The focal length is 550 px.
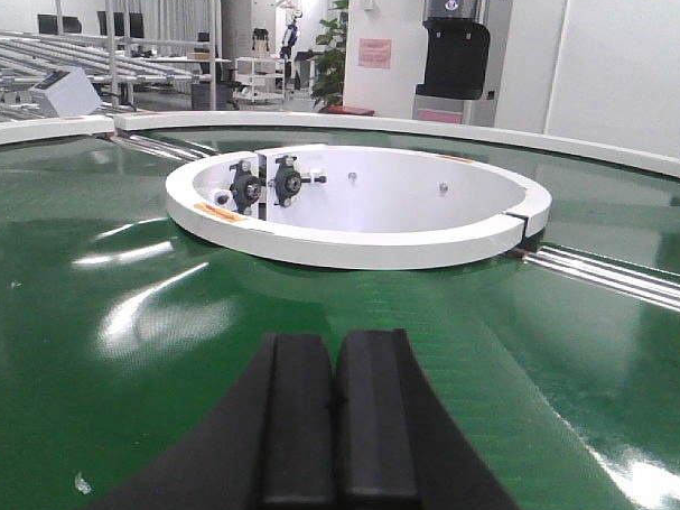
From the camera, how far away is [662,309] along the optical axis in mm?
586

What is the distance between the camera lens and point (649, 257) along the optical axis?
2.398 ft

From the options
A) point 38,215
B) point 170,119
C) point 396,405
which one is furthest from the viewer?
point 170,119

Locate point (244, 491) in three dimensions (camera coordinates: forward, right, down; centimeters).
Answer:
(7.4, -1.2, 3.1)

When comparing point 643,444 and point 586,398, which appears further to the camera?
point 586,398

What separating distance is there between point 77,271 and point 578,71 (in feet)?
10.870

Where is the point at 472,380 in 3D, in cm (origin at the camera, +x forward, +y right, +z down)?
(43.8, 10.4, 9.8)

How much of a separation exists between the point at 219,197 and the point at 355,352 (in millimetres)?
857

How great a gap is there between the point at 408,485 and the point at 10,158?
3.781 ft

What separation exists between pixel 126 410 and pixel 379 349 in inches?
12.54

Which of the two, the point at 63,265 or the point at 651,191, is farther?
the point at 651,191

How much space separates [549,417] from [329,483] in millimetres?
362

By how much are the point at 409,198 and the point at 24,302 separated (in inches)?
30.80

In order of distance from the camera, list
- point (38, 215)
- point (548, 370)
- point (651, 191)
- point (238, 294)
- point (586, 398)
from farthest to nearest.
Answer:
point (651, 191) > point (38, 215) > point (238, 294) > point (548, 370) > point (586, 398)

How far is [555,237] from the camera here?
0.794m

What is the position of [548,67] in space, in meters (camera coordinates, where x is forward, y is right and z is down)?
(3.288, 1.252, -1.125)

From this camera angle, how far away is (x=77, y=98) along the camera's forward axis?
162.8cm

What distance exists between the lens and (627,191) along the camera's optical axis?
1.071 m

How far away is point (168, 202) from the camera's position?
73.7 cm

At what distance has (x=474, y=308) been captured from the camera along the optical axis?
55.5cm

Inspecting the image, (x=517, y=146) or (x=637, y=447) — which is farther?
(x=517, y=146)

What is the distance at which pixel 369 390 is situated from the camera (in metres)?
0.097

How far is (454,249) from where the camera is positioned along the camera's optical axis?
636 millimetres
